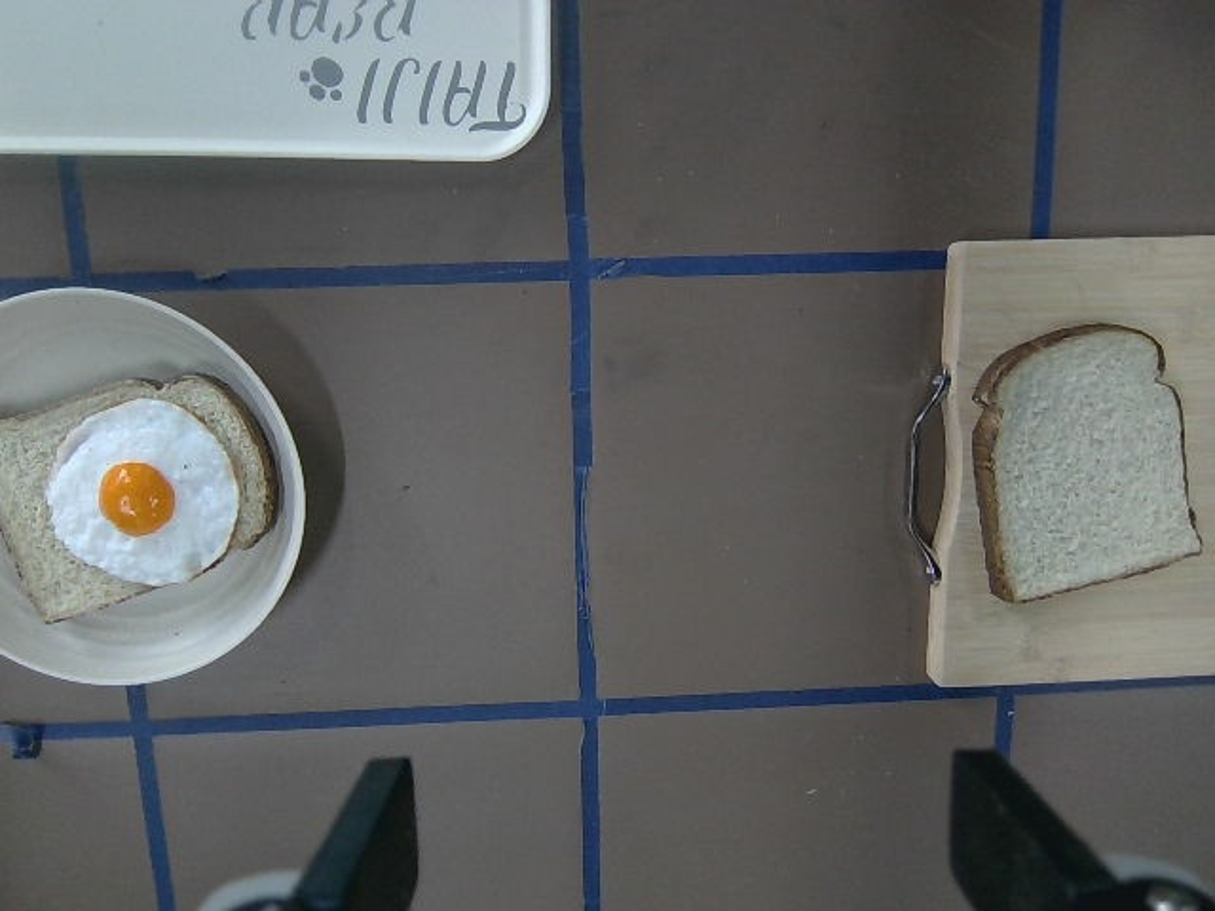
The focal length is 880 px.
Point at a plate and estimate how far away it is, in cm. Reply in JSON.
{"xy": [73, 340], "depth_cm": 42.8}
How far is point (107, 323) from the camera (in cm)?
42.3
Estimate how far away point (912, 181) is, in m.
0.441
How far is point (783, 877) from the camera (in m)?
0.513
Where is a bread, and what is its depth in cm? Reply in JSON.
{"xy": [1077, 446], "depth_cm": 44.8}
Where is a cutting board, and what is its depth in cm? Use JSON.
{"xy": [1145, 625], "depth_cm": 48.1}
